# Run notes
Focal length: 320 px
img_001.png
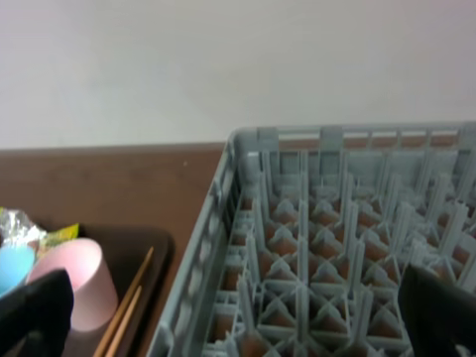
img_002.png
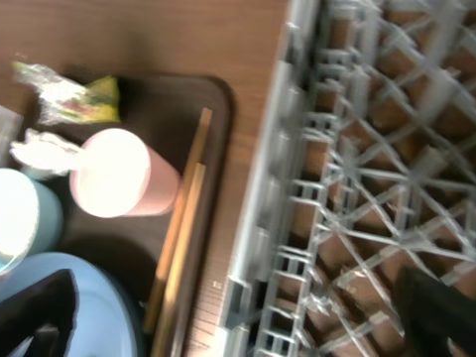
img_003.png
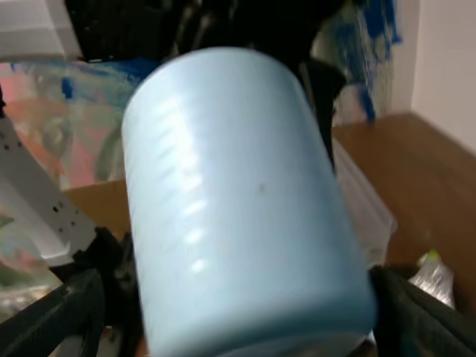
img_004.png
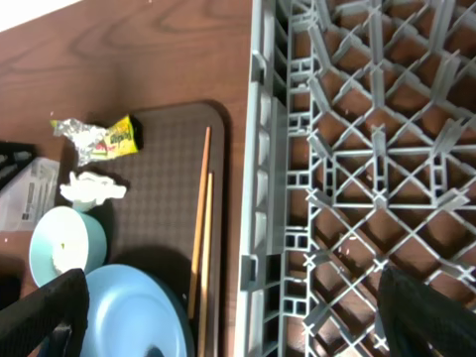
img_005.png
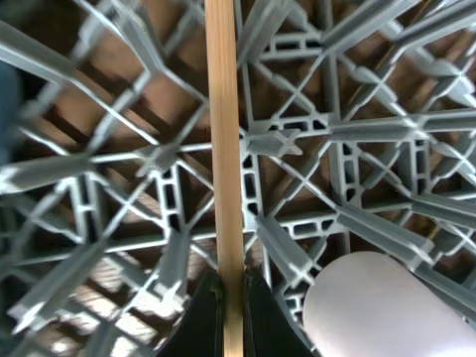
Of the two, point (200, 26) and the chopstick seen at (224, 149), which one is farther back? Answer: point (200, 26)
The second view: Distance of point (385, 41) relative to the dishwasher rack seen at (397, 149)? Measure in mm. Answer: approximately 108 millimeters
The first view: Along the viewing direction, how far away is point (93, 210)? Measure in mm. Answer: approximately 543 millimeters
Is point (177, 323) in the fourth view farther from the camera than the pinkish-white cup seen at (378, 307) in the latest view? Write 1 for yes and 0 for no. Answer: 1
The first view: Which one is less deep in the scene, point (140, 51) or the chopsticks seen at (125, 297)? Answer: the chopsticks seen at (125, 297)
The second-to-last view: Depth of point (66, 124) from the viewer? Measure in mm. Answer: approximately 478 millimeters
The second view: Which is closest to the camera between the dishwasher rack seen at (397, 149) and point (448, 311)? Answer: point (448, 311)
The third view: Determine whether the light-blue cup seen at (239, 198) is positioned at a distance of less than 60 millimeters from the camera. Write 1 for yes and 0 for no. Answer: 0
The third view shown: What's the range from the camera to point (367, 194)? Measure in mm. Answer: approximately 532 millimeters
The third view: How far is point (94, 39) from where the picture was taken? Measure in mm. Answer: approximately 220 millimeters
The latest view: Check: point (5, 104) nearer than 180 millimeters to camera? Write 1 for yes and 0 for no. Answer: 1
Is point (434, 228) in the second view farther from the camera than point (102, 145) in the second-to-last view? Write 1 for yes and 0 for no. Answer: 0
